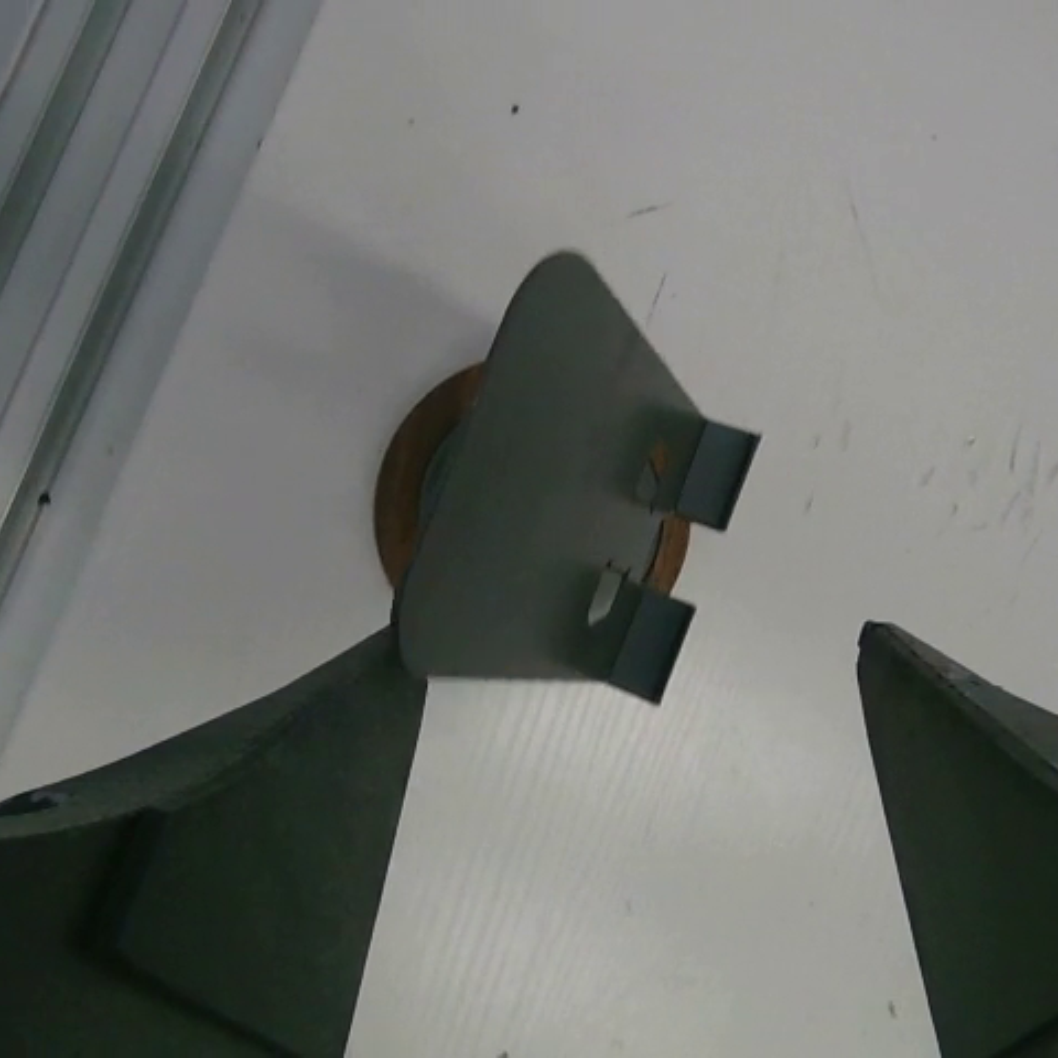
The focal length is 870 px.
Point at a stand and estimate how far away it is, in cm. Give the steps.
Position in the image: (547, 508)
Edges: (509, 677), (640, 331)
Size in pixels = √((640 - 509)² + (677 - 331)²) = 370 px
Real size ≈ 6.8 cm
Depth = focal length × real size / size in pixels = 870 × 6.8 / 370 = 16.0 cm
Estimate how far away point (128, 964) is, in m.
0.066
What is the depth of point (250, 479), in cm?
23.3
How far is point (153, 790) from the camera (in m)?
0.078
